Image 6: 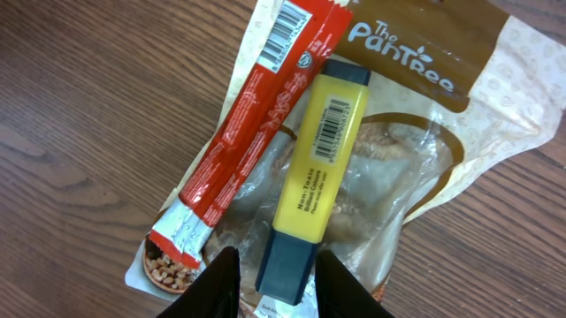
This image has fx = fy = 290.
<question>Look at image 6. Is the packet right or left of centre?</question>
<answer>right</answer>
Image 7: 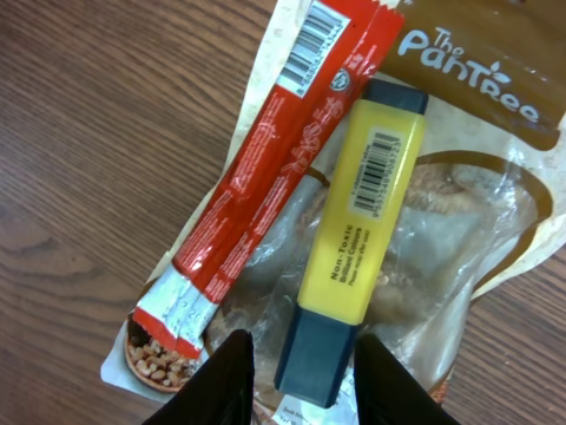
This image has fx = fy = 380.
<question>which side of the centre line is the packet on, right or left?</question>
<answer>right</answer>
